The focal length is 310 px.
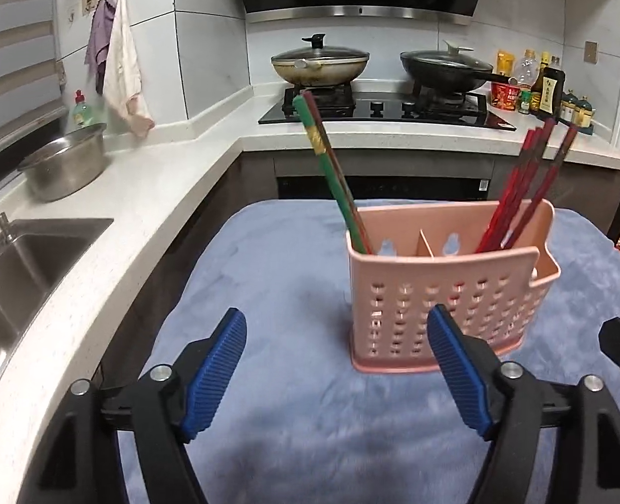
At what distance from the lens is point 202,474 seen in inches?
7.70

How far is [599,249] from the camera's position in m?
0.344

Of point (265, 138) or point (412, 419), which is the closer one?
point (412, 419)

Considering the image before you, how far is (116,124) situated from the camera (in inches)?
28.15

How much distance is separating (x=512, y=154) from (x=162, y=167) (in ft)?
2.852

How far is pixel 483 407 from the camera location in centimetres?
6.1

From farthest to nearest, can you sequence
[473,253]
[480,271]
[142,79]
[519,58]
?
[519,58] > [142,79] > [473,253] > [480,271]

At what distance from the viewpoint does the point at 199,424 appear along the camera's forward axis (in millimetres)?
69

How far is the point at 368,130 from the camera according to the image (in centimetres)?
70.3

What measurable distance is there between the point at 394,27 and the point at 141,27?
36.38 inches

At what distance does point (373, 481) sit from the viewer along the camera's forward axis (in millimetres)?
186

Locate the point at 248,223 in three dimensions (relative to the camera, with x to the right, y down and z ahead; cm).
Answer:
(-10.4, -4.6, 51.4)

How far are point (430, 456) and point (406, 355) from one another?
0.095 metres

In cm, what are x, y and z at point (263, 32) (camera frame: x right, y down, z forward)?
(-20.7, -87.9, 101.0)

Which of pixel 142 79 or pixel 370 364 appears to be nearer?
pixel 370 364

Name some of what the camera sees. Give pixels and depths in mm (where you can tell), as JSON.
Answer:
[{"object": "dark red chopsticks", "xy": [517, 188], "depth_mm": 202}, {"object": "green-and-red chopsticks", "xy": [329, 171], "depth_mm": 191}, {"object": "white counter", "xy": [145, 207], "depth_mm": 469}, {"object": "grey-blue plush mat", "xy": [284, 262], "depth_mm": 419}, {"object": "pink perforated utensil caddy", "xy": [443, 297]}]

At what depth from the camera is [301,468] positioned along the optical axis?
20.2 cm

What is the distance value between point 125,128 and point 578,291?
41.98 inches
